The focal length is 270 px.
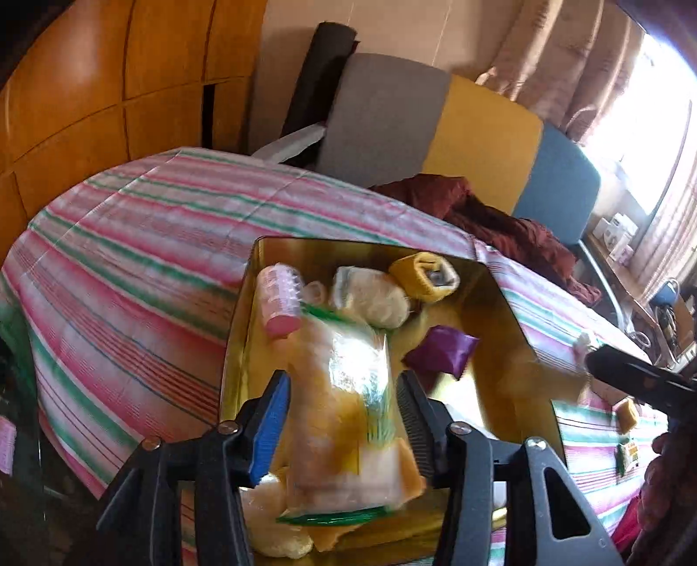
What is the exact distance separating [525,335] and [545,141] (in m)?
0.934

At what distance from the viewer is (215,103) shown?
814 millimetres

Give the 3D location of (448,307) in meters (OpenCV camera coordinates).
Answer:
(0.124, 0.029, 0.317)

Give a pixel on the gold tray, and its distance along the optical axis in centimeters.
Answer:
(502, 305), 27.1 centimeters

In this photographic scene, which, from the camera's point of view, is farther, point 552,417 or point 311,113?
point 311,113

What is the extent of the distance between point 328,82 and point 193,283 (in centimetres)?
96.4

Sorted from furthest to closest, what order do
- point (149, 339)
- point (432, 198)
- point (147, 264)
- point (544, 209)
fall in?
point (544, 209)
point (432, 198)
point (147, 264)
point (149, 339)

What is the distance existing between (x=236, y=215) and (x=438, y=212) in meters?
0.409

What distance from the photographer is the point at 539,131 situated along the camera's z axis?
0.693 meters

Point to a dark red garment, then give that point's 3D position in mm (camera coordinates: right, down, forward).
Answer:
(502, 217), at (371, -164, 561)

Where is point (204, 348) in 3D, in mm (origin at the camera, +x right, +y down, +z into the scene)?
(-131, 58, 215)

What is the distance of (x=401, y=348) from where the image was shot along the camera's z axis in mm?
260

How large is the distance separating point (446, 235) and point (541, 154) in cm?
73.4

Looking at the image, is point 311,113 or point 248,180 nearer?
point 248,180

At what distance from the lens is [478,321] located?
30.5 cm

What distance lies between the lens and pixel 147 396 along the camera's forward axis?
0.166 meters

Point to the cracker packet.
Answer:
(344, 419)

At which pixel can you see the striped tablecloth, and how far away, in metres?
[130, 261], 0.263 metres

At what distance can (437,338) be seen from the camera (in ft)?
0.785

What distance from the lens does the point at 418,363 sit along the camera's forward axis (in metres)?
0.245

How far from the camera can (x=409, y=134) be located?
826 mm
